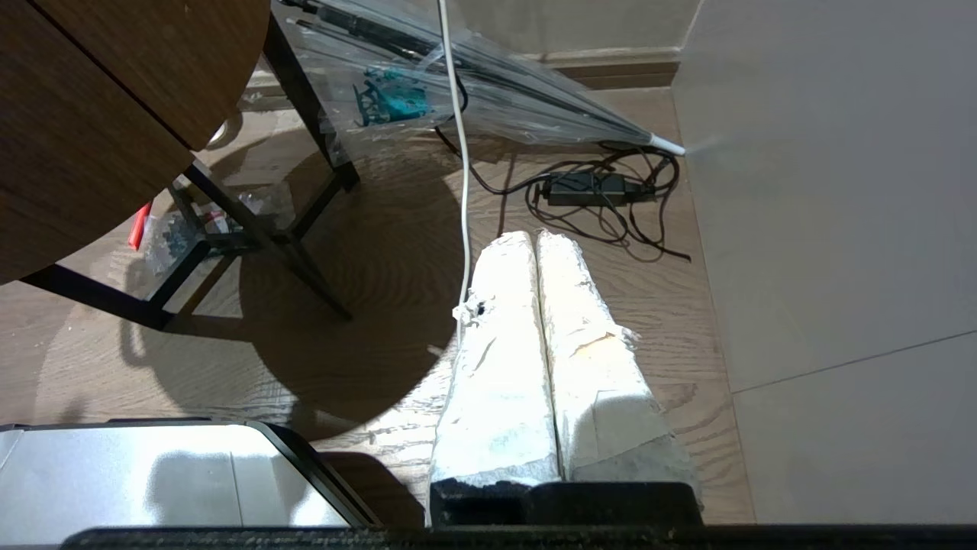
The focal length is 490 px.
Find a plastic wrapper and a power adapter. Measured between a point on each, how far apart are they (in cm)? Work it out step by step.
Plastic wrapper: at (371, 52), depth ≈ 65.2 cm
Power adapter: at (575, 188), depth ≈ 77.6 cm
Offset in the image plane ≈ 33.3 cm
Depth offset = 77.6 − 65.2 = 12.4 cm
Distance = √(offset in the image plane² + depth offset²) = √(33.3² + 12.4²) = 35.5 cm
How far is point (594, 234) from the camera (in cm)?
74.8
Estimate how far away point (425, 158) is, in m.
0.850
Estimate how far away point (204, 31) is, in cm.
27.8
